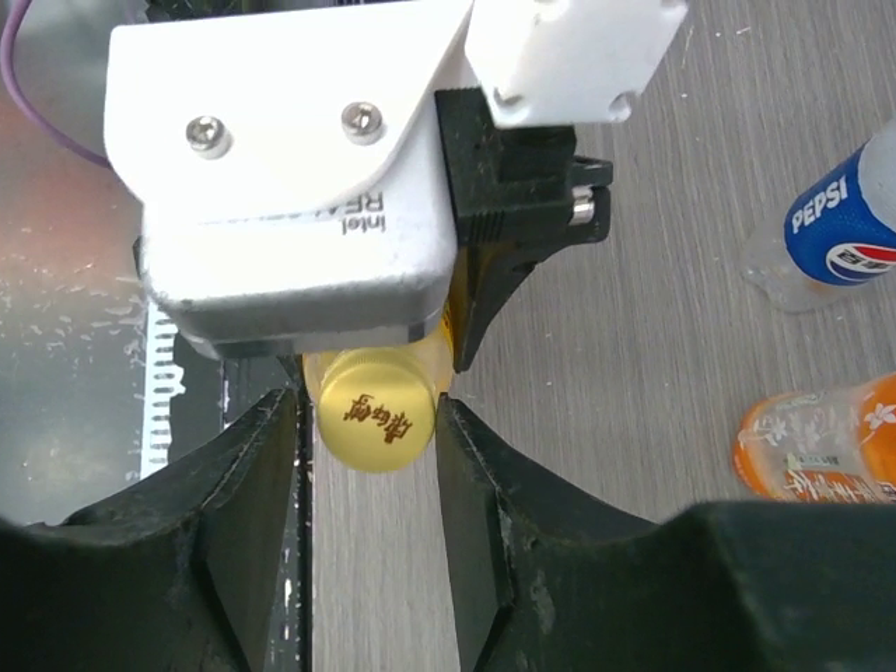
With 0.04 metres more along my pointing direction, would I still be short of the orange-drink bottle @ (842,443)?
Yes.
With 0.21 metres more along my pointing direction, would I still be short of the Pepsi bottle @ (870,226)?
No.
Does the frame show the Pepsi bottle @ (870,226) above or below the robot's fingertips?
In the frame, the Pepsi bottle @ (870,226) is above the robot's fingertips.
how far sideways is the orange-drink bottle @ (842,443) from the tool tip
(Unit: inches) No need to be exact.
Best guess: 8 inches to the right.
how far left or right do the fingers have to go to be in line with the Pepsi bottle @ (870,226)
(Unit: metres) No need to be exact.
0.24 metres to the right, more or less.
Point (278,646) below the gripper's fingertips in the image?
Yes.
